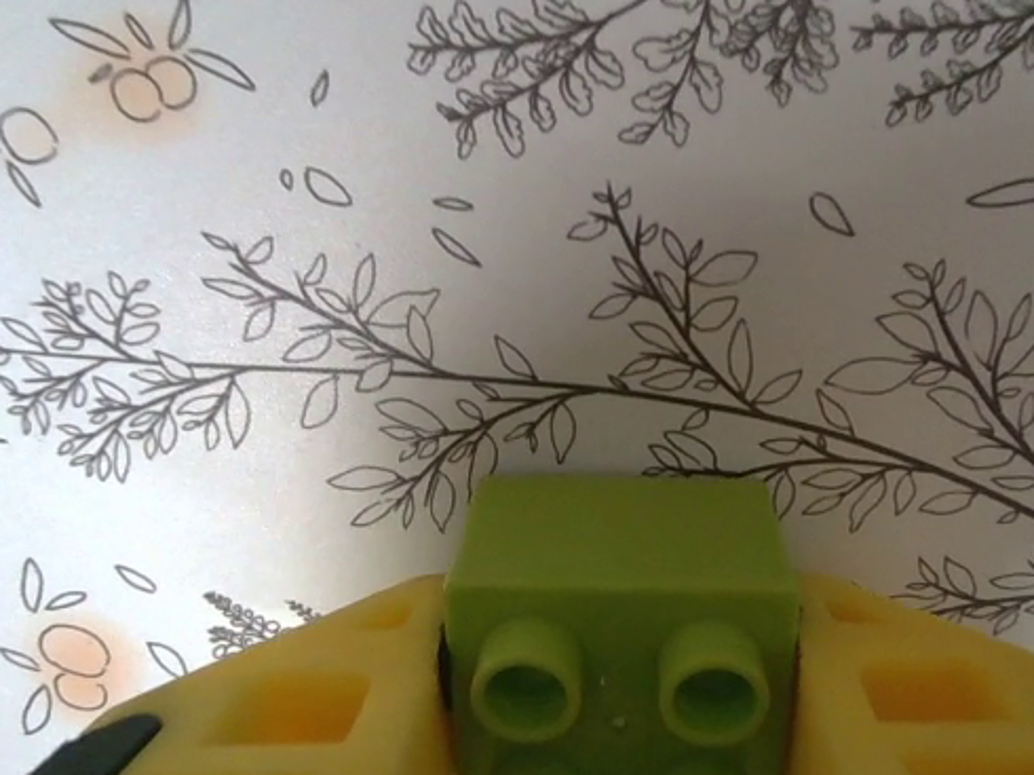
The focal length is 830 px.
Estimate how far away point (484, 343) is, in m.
0.087
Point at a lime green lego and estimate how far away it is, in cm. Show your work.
Location: (625, 611)
Endpoints: (448, 643), (796, 643)
Size in the image = 796 - 448 = 348 px
True size: about 3.2 cm
Depth = focal length * true size / size in the image = 830 * 3.2 / 348 = 7.6 cm
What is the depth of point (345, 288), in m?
0.086
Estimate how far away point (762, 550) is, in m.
0.080
